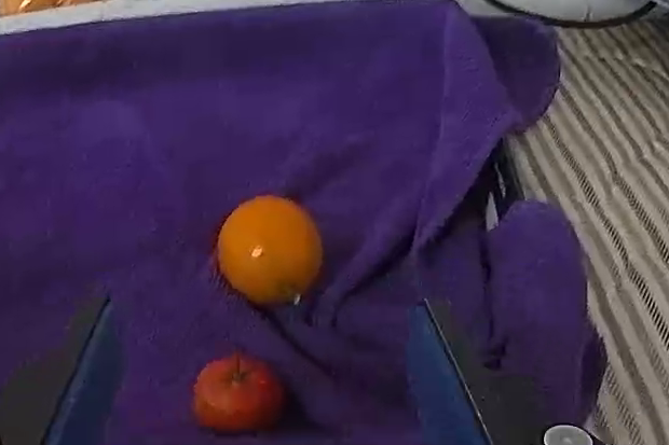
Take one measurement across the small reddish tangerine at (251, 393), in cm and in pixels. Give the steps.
True size: about 2.5 cm
Edges: (192, 393), (286, 393)
Size in pixels = 286 - 192 = 94 px
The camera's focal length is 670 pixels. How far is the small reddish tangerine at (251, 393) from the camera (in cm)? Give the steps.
Distance = focal length * true size / size in pixels = 670 * 2.5 / 94 = 17.8 cm
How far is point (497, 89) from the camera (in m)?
0.228
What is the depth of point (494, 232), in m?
0.195
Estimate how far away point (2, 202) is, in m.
0.266
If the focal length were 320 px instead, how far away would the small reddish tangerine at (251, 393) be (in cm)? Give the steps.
Distance = focal length * true size / size in pixels = 320 * 2.5 / 94 = 8.5 cm
